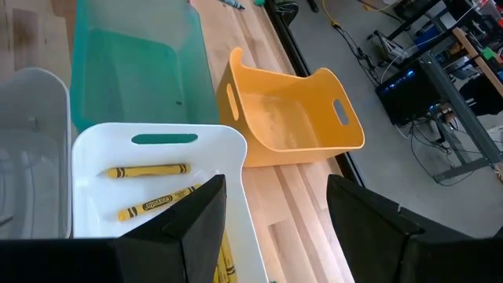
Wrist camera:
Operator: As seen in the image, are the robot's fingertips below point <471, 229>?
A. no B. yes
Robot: A.
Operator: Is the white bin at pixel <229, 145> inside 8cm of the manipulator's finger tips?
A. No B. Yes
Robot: A.
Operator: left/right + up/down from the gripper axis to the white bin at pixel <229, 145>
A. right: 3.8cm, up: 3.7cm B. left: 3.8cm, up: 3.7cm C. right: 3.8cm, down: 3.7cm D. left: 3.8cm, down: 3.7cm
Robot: D.
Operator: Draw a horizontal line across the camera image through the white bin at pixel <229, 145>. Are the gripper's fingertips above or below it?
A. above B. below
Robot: B.
